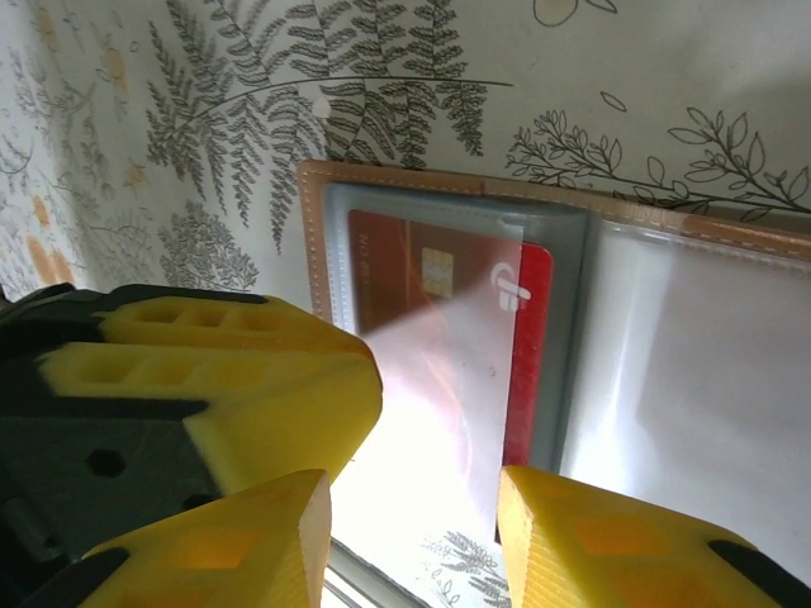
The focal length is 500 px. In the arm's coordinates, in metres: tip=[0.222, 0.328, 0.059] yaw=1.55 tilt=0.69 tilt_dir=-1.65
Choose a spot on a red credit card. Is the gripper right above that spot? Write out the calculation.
Red credit card: pixel (451, 303)
Going straight down, the gripper lands at: (508, 405)
Offset right in the image ≈ -0.015 m
Offset up in the image ≈ 0.024 m
Image right, in the arm's axes = (cos(yaw), sin(yaw)) = (cos(1.55), sin(1.55)) = (0.021, 1.000)
Image up, in the arm's axes = (-sin(yaw), cos(yaw)) = (-1.000, 0.021)
Move = offset right × image right + offset up × image up = -0.015 × (0.021, 1.000) + 0.024 × (-1.000, 0.021) = (-0.024, -0.014) m
Target = tip + move = (0.222, 0.328) + (-0.024, -0.014) = (0.198, 0.314) m
Distance to move = √((-0.024)² + (-0.014)²) = 0.028 m
Lined up (within 0.02 m)? 0.028 ≥ 0.02, so no
